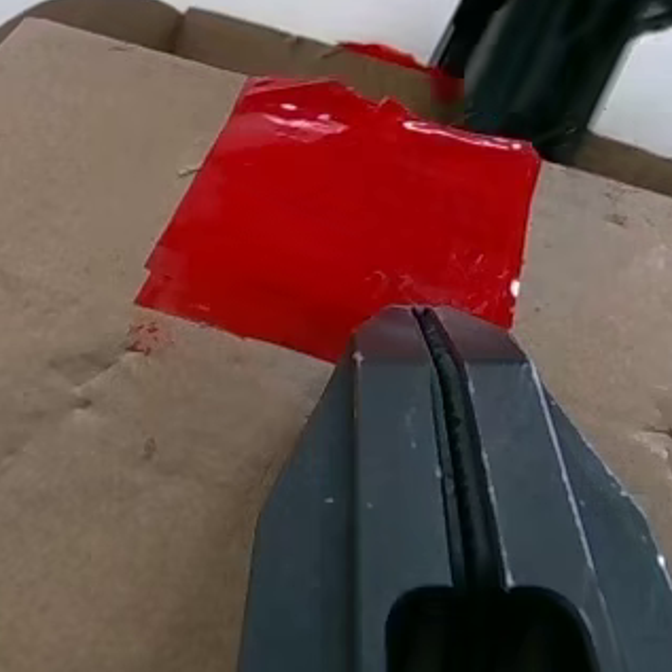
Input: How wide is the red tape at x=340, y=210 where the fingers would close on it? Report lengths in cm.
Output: 4.8 centimetres.
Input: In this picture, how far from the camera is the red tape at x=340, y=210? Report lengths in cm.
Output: 11.9 centimetres.
